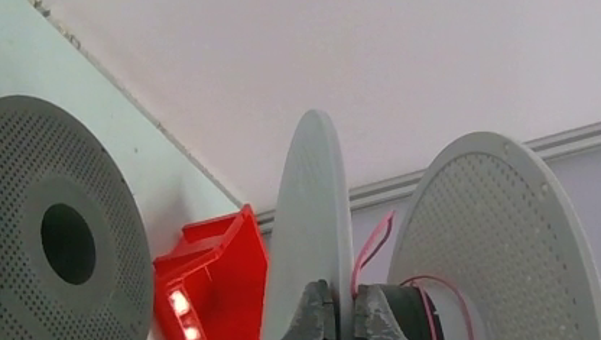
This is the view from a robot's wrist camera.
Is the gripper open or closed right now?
Closed, or nearly so

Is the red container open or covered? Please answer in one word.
Open

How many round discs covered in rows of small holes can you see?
There are two discs covered in small holes.

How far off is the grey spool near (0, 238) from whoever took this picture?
About 360 millimeters from the camera.

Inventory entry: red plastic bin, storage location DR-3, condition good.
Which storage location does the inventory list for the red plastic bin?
The red plastic bin is listed at storage location DR-3.

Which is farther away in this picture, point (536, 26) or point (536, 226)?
Point (536, 26) is further away.

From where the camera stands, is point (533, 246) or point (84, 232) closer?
Point (533, 246) is nearer the lens.

